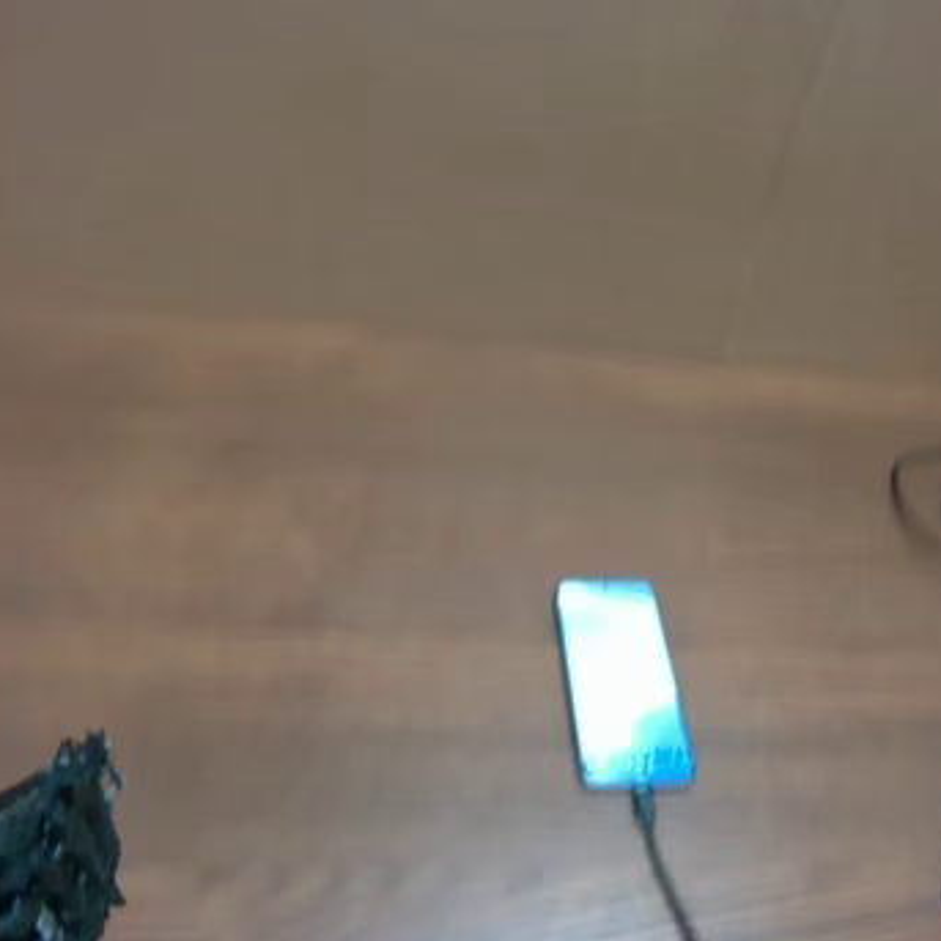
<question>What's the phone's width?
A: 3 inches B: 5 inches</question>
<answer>A</answer>
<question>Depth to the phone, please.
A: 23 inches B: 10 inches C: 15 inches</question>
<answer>A</answer>
